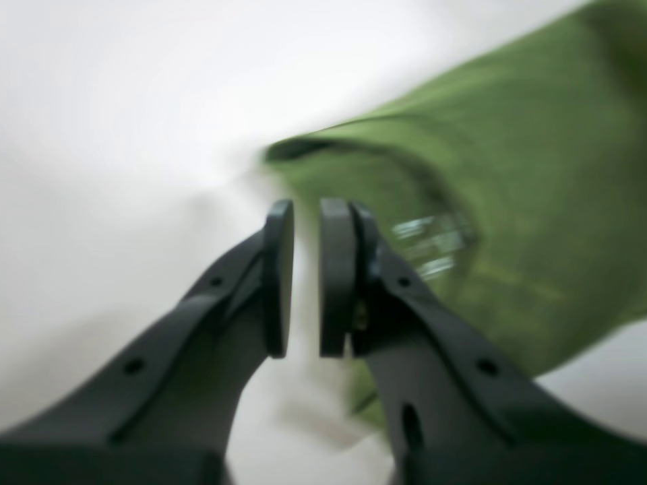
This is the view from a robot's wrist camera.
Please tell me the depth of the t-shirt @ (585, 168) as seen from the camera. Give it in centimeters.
21.5 centimeters
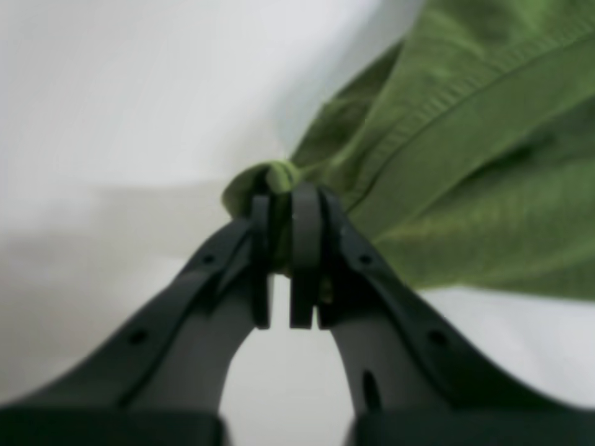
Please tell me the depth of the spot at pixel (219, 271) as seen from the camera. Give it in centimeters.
8.1 centimeters
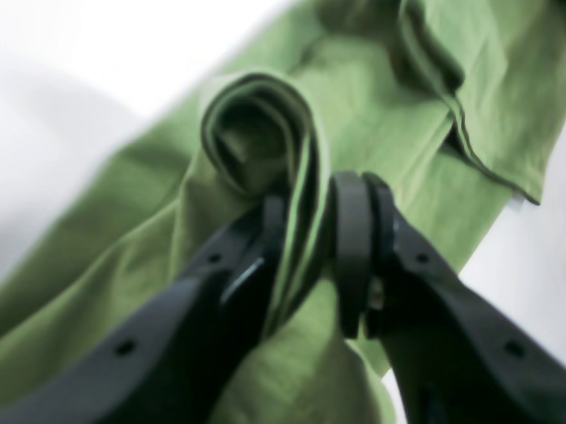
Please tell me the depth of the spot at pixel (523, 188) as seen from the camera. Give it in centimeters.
21.8 centimeters
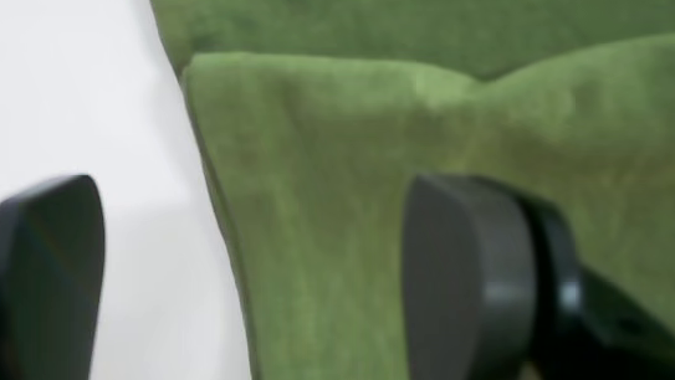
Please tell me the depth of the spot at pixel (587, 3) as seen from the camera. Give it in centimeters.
16.7 centimeters
